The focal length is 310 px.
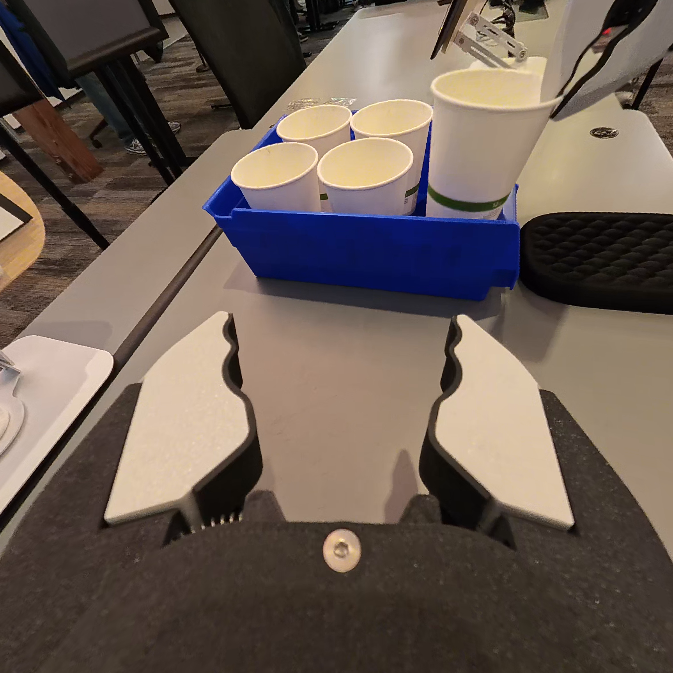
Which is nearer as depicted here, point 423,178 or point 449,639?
point 449,639

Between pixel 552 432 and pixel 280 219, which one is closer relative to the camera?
pixel 552 432

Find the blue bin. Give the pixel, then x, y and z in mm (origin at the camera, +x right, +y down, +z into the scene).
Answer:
(368,247), at (31, -82, 285)

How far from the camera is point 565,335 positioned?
274mm

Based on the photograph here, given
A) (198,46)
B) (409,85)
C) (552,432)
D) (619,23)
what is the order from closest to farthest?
(552,432)
(619,23)
(409,85)
(198,46)

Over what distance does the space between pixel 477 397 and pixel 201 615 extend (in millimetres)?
72

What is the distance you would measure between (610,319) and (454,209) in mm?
175

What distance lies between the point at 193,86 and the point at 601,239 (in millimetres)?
4533

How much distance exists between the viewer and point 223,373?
0.091 metres

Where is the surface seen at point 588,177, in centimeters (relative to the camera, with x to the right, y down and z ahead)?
(33.0, -20.7, 39.4)

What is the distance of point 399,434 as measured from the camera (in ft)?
0.822

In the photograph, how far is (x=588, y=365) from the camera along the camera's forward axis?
10.03 inches

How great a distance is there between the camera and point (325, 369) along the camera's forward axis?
0.296 m

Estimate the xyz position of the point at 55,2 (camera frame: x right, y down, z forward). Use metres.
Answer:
(-0.478, -0.573, 0.542)

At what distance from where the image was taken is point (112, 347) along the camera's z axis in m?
0.361

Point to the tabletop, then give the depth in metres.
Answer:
(336, 365), 0.297 metres

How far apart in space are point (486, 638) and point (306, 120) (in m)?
0.452

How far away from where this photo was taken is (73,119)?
11.199 ft

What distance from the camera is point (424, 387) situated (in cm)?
26.9
